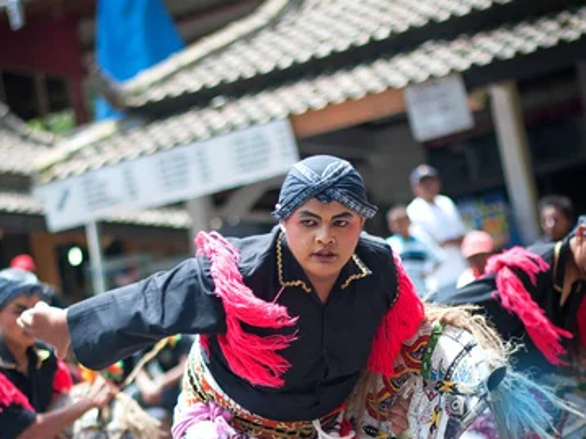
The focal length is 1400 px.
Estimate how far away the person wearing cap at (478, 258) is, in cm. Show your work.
Edge pixels: (474, 230), (468, 283)
Physical span ≈ 22.8 cm
Apparent span = √((474 − 468)² + (283 − 230)²) = 53 px
Distance from the camera = focal length × physical span / apparent span = 1400 × 22.8 / 53 = 602.3 cm
